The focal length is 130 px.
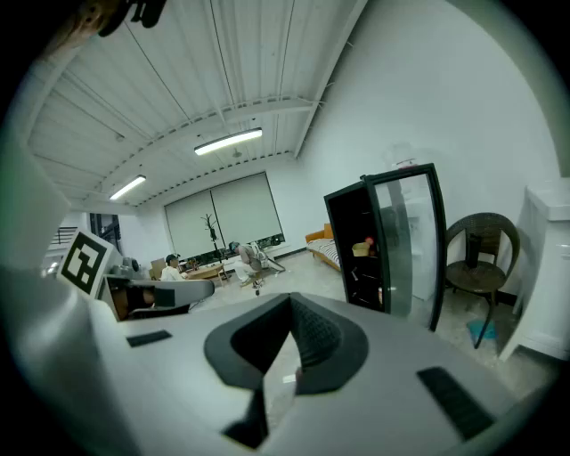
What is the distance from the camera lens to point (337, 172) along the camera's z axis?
2.171 metres

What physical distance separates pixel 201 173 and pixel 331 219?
3.966 m

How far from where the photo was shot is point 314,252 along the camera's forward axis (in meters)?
2.582

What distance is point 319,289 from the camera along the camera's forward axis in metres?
1.621

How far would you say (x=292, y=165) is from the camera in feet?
12.543

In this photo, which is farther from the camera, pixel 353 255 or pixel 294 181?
pixel 294 181

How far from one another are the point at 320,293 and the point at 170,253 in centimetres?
449.6

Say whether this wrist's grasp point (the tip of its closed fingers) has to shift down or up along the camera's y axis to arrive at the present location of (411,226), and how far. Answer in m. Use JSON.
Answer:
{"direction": "up", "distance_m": 0.053}

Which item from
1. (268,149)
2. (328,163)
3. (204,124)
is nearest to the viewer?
(204,124)

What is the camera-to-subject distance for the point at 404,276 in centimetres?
53.9

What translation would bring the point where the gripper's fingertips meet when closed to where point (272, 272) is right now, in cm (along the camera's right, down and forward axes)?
(-32.9, 91.0, 258.4)

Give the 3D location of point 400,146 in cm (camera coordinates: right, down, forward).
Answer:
(88.7, -64.0, 79.3)

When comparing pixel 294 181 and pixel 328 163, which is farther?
pixel 294 181

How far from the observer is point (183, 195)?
3.432 meters

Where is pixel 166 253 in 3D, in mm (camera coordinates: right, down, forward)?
(-3785, 830, 3276)

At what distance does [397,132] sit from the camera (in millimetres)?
903

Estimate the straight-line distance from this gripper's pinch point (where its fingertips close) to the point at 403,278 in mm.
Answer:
762

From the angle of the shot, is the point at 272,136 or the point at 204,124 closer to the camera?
the point at 204,124

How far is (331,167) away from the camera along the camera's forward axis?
2.305 metres

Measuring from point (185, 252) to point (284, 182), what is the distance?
12.328ft

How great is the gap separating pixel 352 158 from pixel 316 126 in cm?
121.1

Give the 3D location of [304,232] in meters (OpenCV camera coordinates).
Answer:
(0.431, 0.154, 3.824)

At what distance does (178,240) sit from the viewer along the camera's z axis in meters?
3.530

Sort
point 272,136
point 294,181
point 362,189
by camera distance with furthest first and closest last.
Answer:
1. point 294,181
2. point 272,136
3. point 362,189

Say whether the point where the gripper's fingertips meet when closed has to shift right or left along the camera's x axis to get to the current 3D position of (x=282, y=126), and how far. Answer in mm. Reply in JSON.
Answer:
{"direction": "left", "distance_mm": 129}

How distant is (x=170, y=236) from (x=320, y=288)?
4.621m

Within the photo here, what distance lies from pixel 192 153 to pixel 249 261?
8.585ft
